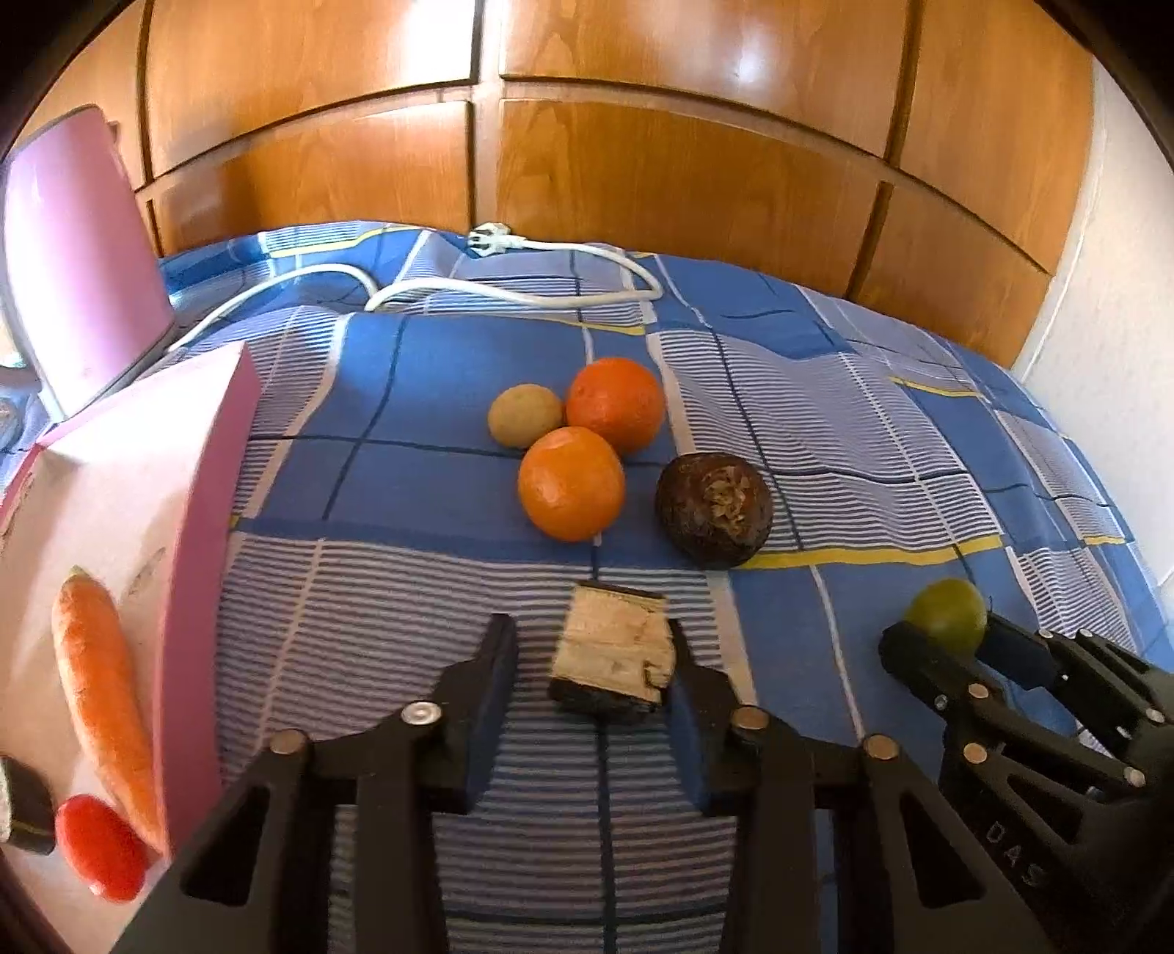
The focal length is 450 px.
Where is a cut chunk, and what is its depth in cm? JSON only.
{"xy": [613, 654], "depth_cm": 9.9}
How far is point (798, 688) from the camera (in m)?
0.11
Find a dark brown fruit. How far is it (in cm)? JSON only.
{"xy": [714, 508], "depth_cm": 13.4}
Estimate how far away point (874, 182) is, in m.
0.28
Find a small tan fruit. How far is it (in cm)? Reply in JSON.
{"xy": [525, 415], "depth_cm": 16.1}
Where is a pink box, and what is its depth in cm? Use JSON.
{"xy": [199, 588], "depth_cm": 9.4}
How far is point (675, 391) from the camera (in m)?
0.21
